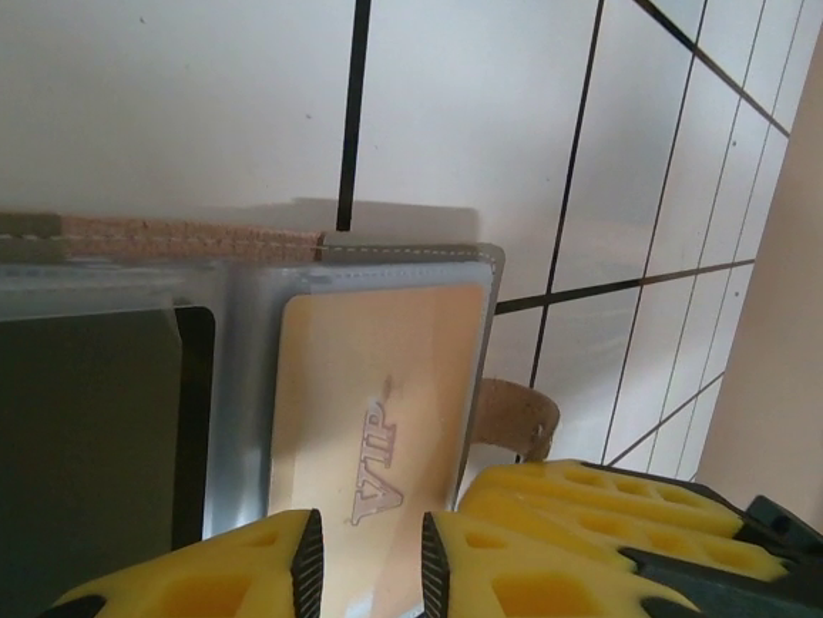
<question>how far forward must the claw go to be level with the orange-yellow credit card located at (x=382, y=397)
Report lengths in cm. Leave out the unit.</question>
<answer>2.8</answer>
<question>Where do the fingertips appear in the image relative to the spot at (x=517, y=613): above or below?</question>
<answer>above</answer>
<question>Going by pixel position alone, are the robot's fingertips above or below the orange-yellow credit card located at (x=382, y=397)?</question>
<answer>below</answer>
